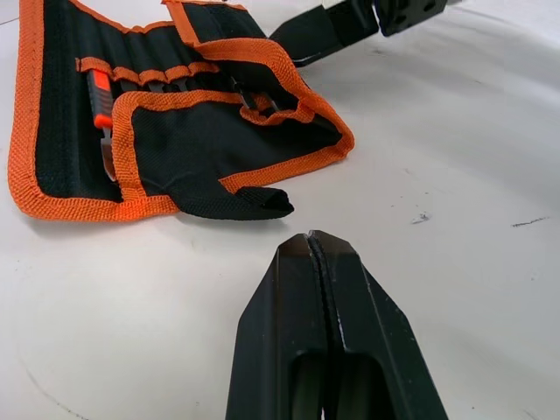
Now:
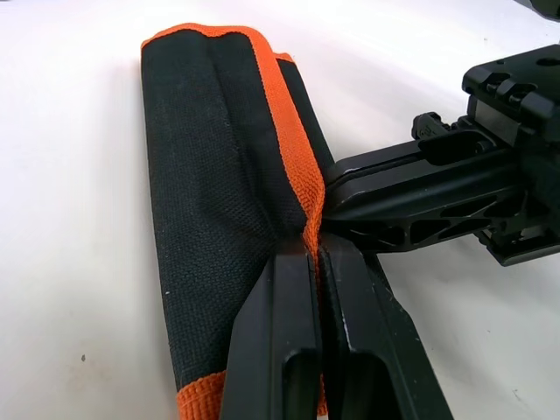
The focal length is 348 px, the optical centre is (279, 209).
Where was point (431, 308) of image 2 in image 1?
[364, 123]
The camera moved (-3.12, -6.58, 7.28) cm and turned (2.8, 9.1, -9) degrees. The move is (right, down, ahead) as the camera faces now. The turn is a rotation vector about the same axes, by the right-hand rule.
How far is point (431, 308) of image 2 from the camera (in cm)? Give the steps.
In image 1: (364, 123)
Lens distortion: small
Without the rotation = (364, 123) rotated by (-2.8, -9.1, 9) degrees = (317, 152)
Parallax in y = 152 - 308 = -156 px
Pixels from centre = 152 - 209 = -57 px
Depth = (focal length * move down - pixels from centre * move ahead) / parallax = (348 * (-6.58) - (-57) * 7.28) / (-156) = (-2289.84 - (-414.96)) / (-156) = -1874.88 / (-156) = 12.0 cm
